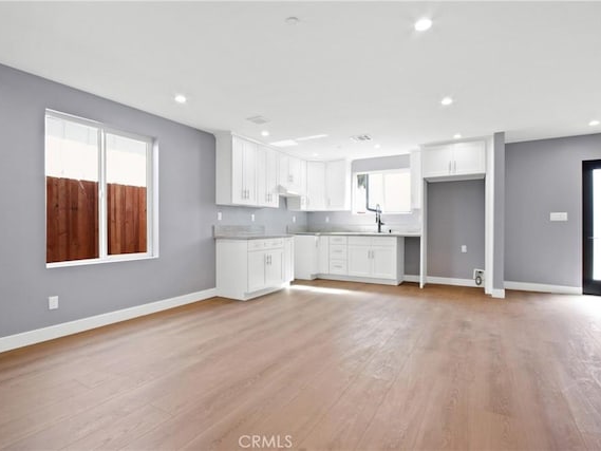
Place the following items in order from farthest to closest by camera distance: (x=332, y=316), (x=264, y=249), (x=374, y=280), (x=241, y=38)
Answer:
(x=374, y=280) > (x=264, y=249) > (x=332, y=316) > (x=241, y=38)

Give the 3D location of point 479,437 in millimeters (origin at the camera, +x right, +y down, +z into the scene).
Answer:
(897, 1068, 1643)

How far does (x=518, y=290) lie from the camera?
17.8 feet

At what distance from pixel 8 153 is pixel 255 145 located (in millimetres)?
3130

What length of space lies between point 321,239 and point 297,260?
0.65 meters

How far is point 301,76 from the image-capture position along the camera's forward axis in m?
2.99

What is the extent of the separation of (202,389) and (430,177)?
4.92 m

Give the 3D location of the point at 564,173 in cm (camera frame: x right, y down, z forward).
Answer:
(417, -82, 518)

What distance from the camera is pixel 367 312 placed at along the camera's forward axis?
4050mm

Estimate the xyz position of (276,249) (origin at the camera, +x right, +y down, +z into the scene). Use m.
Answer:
(-0.39, 0.39, 5.25)

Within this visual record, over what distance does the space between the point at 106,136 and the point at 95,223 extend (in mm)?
1059

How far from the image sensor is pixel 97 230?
3.68 m

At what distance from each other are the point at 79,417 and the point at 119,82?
2.81 m

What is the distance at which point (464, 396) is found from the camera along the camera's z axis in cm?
205

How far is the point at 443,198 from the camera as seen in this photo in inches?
236

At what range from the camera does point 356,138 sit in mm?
5141

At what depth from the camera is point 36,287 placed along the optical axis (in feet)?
9.68

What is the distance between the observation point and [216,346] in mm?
2876

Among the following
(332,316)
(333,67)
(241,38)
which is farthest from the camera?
(332,316)

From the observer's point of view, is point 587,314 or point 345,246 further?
point 345,246

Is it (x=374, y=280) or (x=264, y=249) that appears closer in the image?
(x=264, y=249)

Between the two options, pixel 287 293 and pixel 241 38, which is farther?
pixel 287 293

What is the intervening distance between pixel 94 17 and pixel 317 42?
1.51 m
